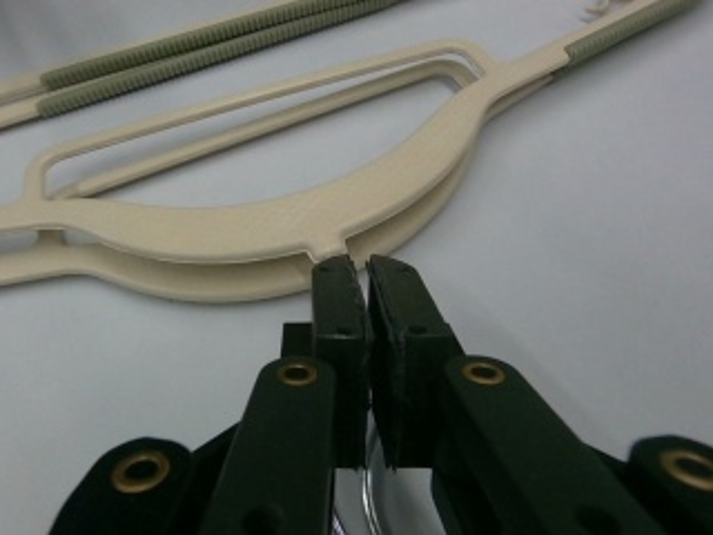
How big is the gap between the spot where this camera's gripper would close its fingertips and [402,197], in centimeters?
2.5

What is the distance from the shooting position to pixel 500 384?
6.9cm

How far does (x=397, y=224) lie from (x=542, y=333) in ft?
0.145

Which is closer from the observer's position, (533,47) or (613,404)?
(613,404)

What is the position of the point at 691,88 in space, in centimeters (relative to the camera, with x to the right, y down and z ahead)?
(11.2, -6.0, 17.0)

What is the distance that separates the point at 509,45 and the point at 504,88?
4.1cm

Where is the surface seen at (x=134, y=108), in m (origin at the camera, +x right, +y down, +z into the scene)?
(-0.084, -0.060, 0.177)

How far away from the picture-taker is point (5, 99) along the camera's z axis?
0.182m

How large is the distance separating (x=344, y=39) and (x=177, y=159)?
87 millimetres

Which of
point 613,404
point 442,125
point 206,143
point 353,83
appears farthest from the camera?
point 353,83

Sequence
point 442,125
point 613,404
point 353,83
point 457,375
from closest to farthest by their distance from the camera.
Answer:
point 457,375
point 613,404
point 442,125
point 353,83

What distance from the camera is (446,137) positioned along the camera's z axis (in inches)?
5.16

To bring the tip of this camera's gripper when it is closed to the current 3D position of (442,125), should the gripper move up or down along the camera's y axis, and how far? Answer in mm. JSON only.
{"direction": "up", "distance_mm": 45}

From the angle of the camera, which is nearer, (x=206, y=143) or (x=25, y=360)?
(x=25, y=360)

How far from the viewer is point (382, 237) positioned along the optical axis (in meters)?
0.119

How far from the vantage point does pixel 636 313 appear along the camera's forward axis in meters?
0.125

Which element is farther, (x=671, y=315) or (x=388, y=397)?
(x=671, y=315)

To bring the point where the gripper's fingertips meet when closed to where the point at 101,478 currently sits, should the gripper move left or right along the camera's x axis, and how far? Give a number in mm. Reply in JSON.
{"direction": "left", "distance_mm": 29}

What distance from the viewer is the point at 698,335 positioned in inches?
4.77

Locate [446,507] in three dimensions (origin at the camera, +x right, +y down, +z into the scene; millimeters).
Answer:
(13, 35, 71)

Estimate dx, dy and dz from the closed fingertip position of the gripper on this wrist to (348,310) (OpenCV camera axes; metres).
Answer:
(-0.001, 0.001, -0.031)

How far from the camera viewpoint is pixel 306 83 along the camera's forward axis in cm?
17.4

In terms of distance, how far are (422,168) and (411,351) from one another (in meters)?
0.060

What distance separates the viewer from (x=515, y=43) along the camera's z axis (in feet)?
0.618

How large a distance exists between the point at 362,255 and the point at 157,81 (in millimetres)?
126

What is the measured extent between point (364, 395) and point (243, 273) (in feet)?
0.159

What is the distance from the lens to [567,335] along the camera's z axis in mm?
122
